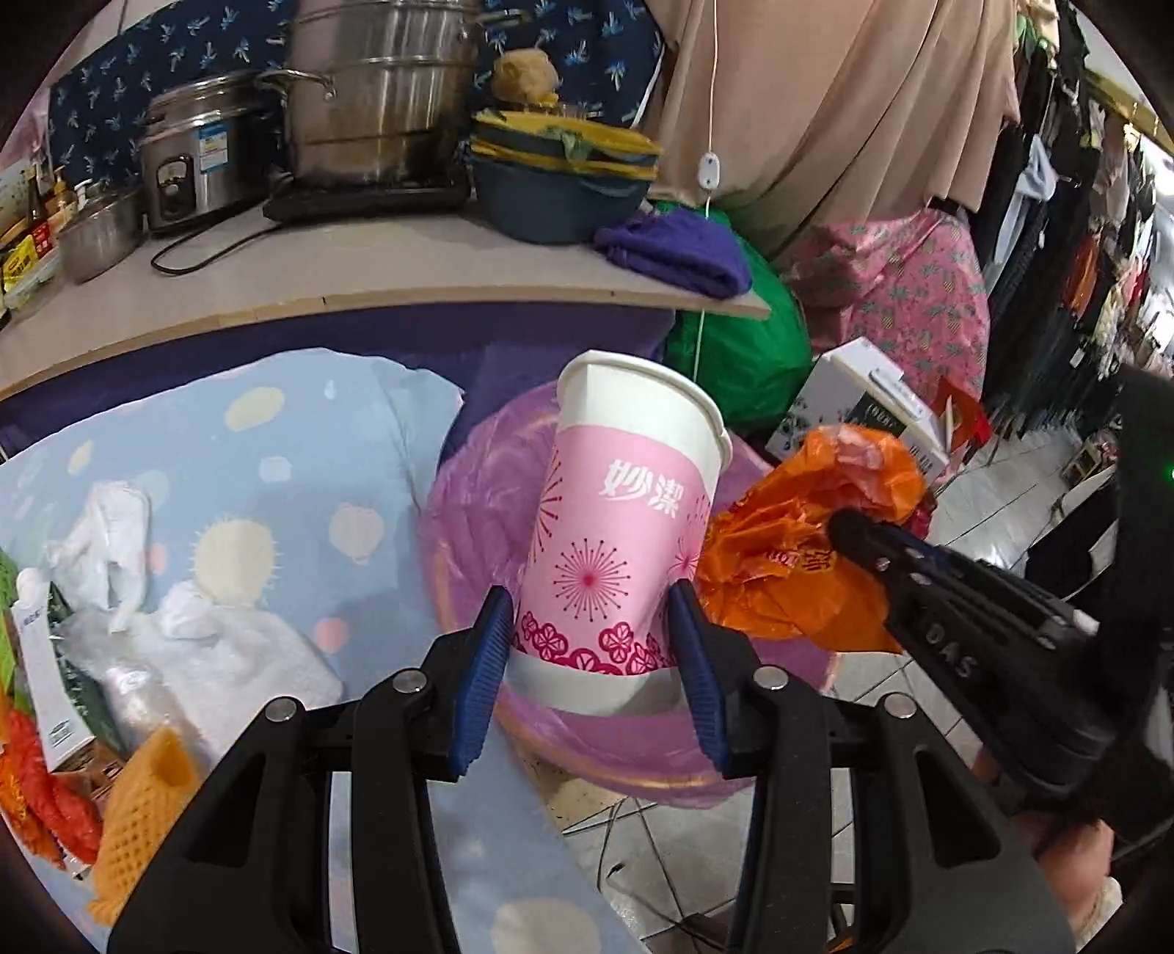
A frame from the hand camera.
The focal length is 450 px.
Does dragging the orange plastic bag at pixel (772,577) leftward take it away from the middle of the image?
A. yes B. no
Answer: B.
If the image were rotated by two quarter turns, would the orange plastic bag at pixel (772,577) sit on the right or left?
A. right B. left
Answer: B.
